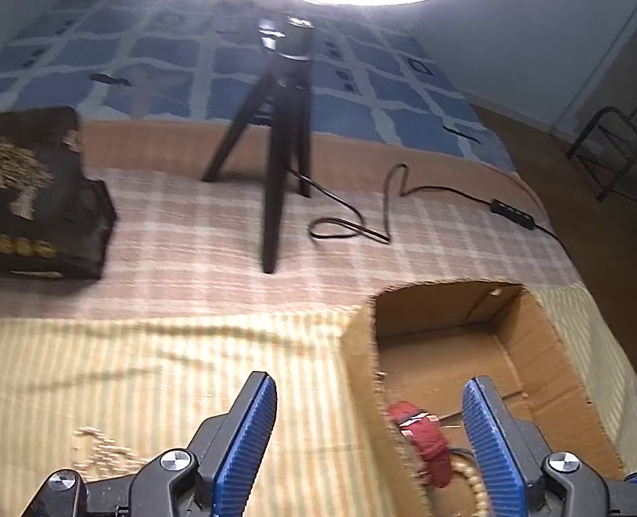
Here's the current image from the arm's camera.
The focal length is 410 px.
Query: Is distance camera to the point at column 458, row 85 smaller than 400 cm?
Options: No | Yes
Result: Yes
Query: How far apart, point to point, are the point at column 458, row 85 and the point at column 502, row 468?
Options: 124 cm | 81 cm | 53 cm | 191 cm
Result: 191 cm
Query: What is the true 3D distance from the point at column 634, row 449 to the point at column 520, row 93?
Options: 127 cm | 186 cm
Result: 186 cm
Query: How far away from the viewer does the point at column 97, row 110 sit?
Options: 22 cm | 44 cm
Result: 44 cm
